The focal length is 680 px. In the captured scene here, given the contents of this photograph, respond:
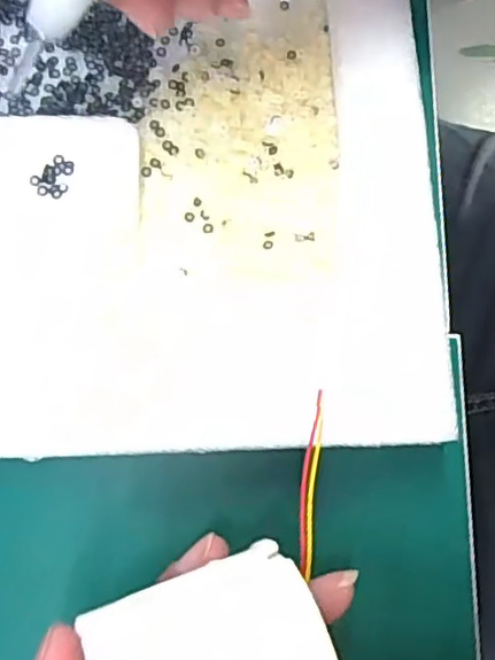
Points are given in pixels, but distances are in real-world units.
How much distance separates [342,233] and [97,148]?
89 mm

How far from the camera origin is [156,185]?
232mm

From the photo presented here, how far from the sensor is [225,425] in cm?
21.5

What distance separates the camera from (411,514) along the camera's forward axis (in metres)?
0.24

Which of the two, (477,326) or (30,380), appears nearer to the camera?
(30,380)

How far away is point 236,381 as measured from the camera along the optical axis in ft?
0.73

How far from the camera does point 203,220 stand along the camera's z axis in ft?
0.76

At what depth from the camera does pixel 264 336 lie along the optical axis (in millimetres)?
226

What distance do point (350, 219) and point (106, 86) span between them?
102 millimetres

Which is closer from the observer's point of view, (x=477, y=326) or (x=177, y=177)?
(x=177, y=177)

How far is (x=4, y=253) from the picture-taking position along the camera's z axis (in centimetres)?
22.3

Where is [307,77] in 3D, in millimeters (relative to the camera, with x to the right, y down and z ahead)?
(22, -94, 240)

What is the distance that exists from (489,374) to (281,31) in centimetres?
27.2

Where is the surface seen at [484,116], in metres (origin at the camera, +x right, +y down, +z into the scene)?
(0.381, -0.345, 1.053)

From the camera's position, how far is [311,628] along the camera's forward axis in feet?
0.56

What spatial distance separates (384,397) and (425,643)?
0.08m

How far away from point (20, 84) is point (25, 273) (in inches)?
2.88

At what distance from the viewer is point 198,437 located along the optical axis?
8.35 inches

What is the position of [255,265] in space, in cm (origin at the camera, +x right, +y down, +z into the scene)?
(0.3, -2.3, 23.1)

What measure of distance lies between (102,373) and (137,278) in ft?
0.11

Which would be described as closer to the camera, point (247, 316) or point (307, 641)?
point (307, 641)

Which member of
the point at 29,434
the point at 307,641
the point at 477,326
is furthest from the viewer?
the point at 477,326

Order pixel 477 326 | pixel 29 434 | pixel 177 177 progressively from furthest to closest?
pixel 477 326
pixel 177 177
pixel 29 434
